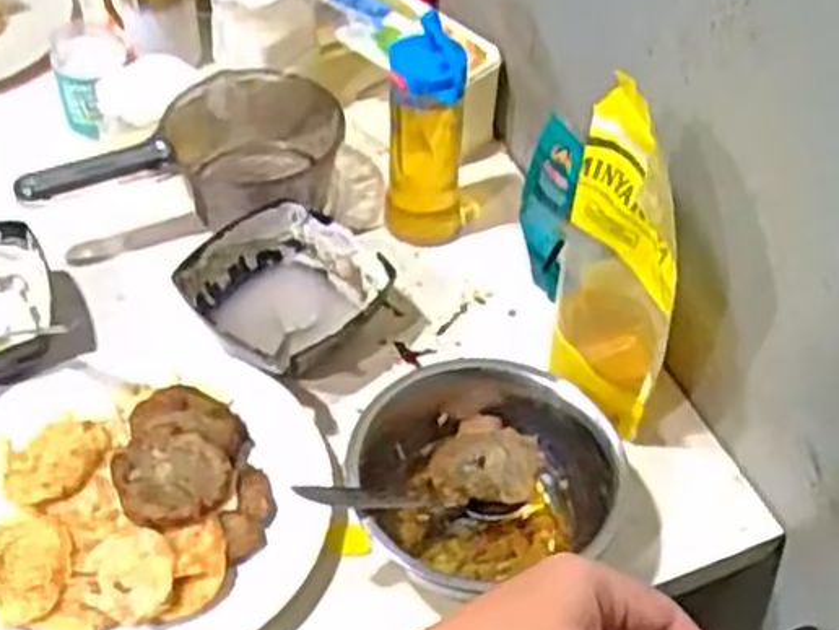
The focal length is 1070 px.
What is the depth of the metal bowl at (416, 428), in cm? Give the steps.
Edges: (344, 477), (626, 477)
True span ~ 19.6 cm
Span in pixels = 626 - 344 = 282 px
Distance from the camera = focal length * true span / span in pixels = 1070 * 19.6 / 282 = 74.4 cm
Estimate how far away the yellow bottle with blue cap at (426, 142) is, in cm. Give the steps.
Edges: (428, 10), (424, 245)
True span ~ 19.5 cm
Span in pixels = sqrt((428 - 424)**2 + (245 - 10)**2) = 235 px
Distance from the camera = focal length * true span / span in pixels = 1070 * 19.5 / 235 = 88.8 cm
